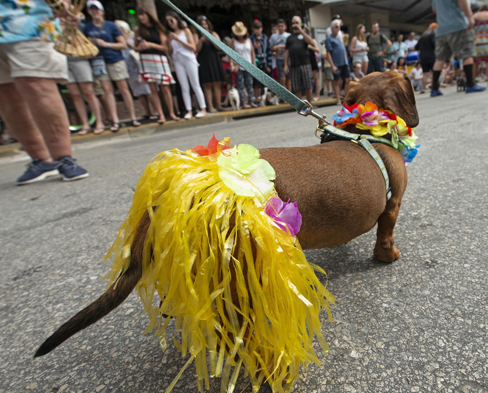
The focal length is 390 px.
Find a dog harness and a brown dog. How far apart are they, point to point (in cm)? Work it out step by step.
Dog harness: pixel (362, 142), depth ≈ 62.5 cm
Brown dog: pixel (316, 191), depth ≈ 51.2 cm
Gap across the image ≈ 12.5 cm
Depth gap = 62.5 - 51.2 = 11.3 cm
Straight-line distance = √(gap across the image² + depth gap²) = √(12.5² + 11.3²) = 16.9 cm
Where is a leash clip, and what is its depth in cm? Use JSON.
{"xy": [313, 114], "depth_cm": 66.5}
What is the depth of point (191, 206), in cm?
45.5
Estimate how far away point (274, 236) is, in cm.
44.2
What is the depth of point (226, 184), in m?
0.453
